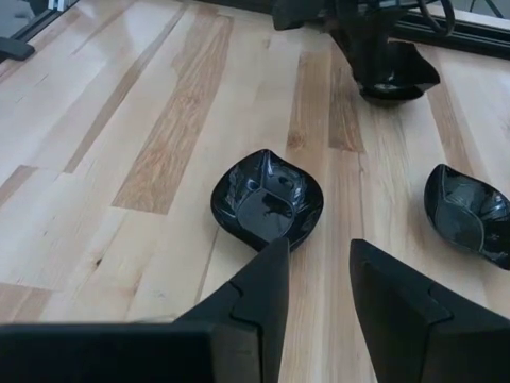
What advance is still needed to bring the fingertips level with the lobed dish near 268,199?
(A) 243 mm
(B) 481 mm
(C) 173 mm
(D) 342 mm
C
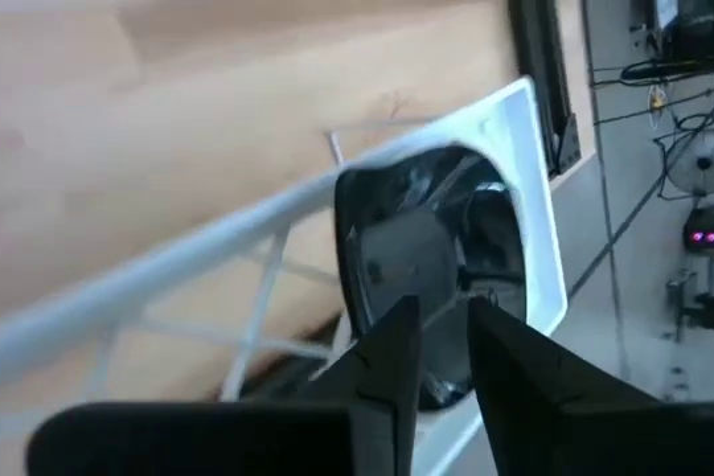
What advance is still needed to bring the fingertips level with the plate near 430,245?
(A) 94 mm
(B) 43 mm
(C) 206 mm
B
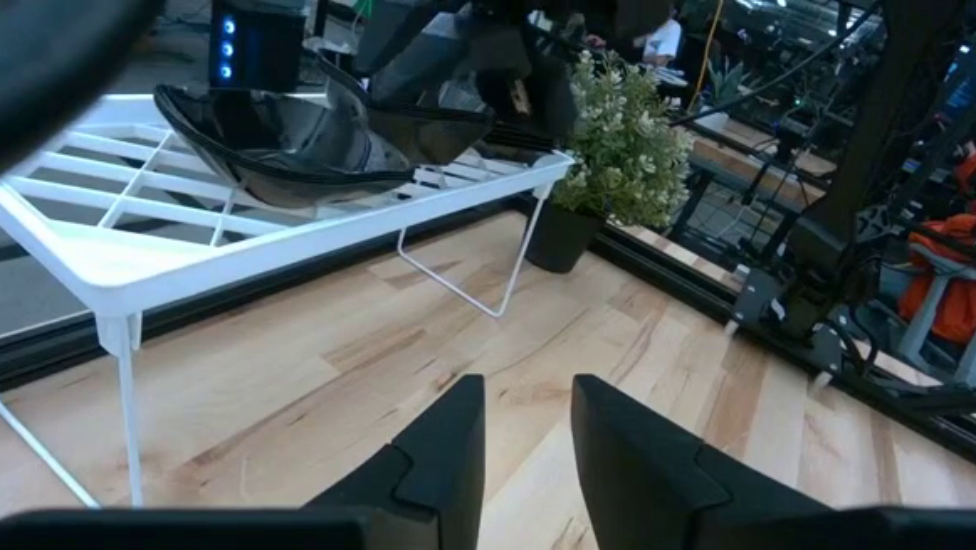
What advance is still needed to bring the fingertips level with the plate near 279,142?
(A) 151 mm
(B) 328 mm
A
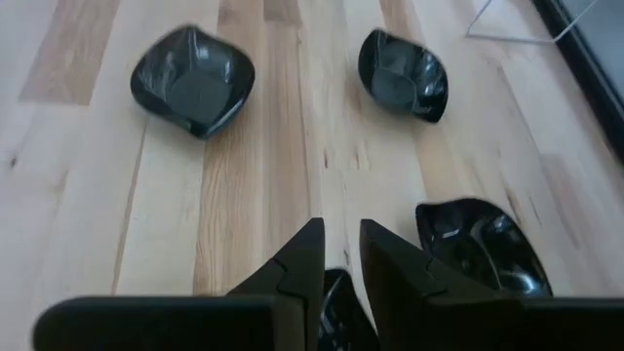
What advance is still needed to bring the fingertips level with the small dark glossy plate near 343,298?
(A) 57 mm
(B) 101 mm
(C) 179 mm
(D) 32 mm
A
